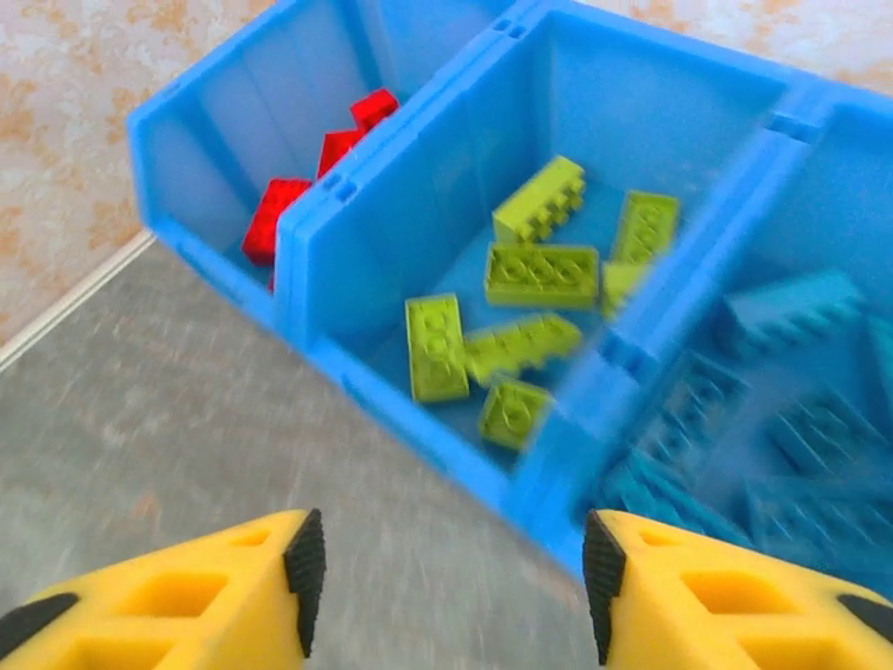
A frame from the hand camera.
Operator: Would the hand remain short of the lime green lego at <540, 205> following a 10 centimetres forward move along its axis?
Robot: Yes
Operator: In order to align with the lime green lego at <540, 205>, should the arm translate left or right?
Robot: Right
